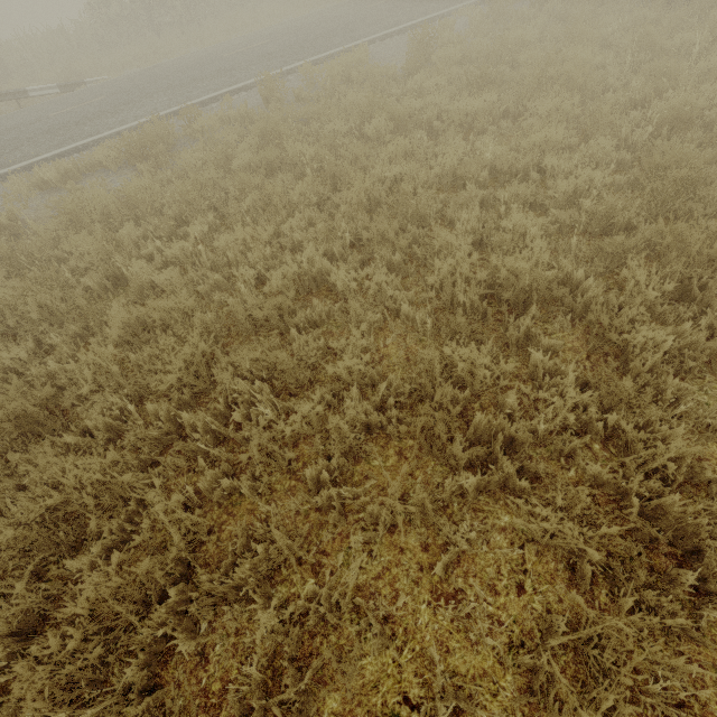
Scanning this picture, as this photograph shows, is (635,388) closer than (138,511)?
Yes

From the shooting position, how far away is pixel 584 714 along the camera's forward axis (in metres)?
1.59

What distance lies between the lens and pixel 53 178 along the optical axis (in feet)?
25.1

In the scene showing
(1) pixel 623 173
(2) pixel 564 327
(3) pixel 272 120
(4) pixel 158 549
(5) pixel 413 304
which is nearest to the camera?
(4) pixel 158 549

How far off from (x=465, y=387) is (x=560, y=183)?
3022mm

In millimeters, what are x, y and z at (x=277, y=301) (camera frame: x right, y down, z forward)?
(-943, -657, 4160)

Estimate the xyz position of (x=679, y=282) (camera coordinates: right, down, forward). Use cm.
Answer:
(311, -73, 347)

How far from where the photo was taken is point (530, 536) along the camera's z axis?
257cm

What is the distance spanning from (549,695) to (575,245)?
388cm

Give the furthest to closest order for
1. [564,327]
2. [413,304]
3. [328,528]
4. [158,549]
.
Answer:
1. [413,304]
2. [564,327]
3. [158,549]
4. [328,528]

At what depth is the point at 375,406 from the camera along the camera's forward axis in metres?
3.29

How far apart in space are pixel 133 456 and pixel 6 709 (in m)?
1.70

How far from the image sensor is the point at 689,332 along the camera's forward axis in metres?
3.02

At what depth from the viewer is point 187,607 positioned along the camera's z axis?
2.65 meters

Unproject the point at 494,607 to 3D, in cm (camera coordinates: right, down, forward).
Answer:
(89, 164, 235)

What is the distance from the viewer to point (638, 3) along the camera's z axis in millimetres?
8266

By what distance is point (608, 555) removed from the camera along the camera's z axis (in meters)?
2.42

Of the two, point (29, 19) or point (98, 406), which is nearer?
point (98, 406)

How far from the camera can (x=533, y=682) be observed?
2.08 m

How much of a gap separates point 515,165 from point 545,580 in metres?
5.10

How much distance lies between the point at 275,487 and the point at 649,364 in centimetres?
326

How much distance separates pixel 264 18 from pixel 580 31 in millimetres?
15482

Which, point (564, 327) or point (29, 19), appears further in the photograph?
point (29, 19)
